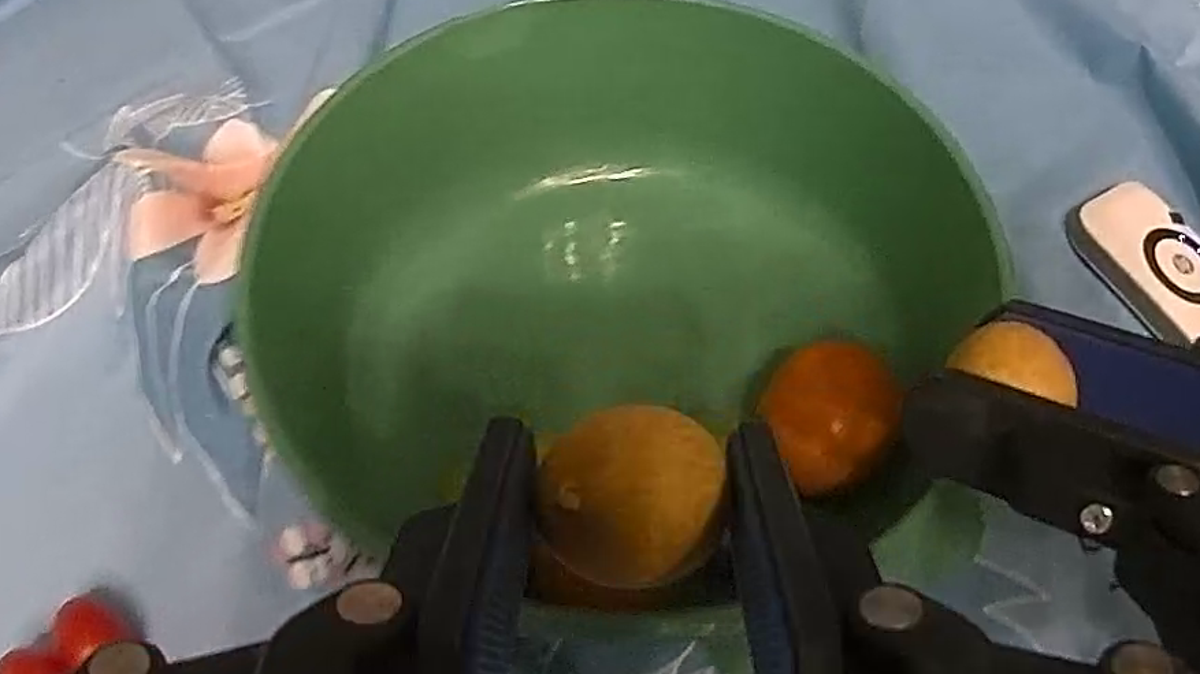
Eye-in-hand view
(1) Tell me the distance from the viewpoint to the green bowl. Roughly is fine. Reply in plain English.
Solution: The range from the camera to the green bowl is 30 cm.
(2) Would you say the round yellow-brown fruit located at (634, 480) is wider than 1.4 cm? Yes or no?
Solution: Yes
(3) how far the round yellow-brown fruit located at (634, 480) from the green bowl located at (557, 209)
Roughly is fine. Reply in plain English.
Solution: Measured in 3D, the distance from the round yellow-brown fruit located at (634, 480) to the green bowl located at (557, 209) is 20 cm.
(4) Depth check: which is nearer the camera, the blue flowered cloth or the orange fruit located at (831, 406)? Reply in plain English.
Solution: Of the blue flowered cloth and the orange fruit located at (831, 406), the shallower in depth is the orange fruit.
